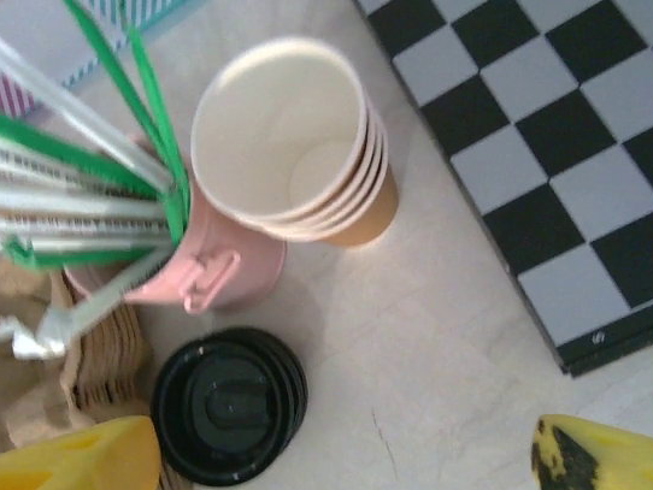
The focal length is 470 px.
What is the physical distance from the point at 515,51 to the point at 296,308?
0.709 feet

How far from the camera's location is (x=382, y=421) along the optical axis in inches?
11.89

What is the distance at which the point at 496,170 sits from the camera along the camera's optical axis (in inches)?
10.61

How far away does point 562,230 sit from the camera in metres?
0.25

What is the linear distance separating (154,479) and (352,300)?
241mm

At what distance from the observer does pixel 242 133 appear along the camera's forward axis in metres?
0.26

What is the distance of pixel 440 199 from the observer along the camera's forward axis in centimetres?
31.9

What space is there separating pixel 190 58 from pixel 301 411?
1.035 ft

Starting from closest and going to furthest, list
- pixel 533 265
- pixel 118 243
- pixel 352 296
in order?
1. pixel 533 265
2. pixel 118 243
3. pixel 352 296

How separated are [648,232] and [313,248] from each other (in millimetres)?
204

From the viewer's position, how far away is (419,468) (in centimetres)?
28.8

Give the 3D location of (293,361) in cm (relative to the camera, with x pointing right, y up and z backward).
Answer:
(-2.2, -7.6, -30.8)

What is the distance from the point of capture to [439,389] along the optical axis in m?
0.29

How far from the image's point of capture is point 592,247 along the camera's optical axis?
24.4cm

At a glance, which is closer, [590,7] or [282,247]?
[590,7]

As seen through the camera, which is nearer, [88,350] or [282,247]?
[88,350]

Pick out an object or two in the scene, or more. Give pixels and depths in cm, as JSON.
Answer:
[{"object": "round black lids", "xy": [230, 406], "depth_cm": 30.6}]

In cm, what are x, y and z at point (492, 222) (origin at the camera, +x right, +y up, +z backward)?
(9.3, 1.3, -26.5)
